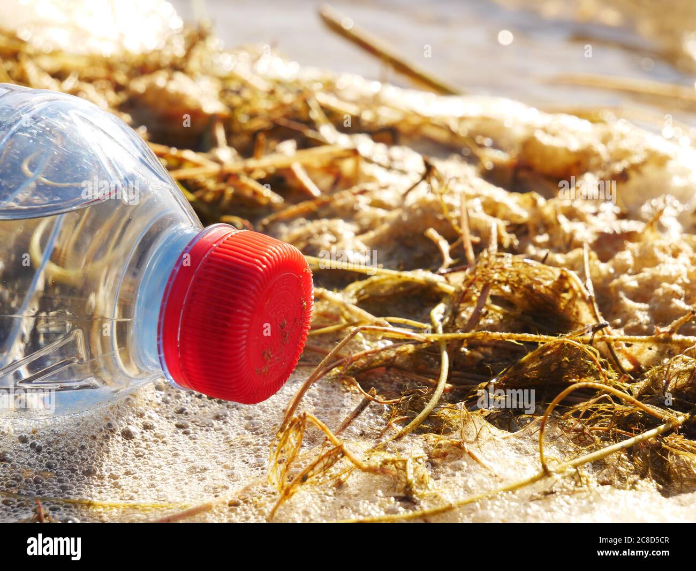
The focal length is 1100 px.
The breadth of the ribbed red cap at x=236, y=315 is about 3.0 cm.
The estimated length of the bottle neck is 2.6 cm.
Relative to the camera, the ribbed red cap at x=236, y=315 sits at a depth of 19.1 cm.
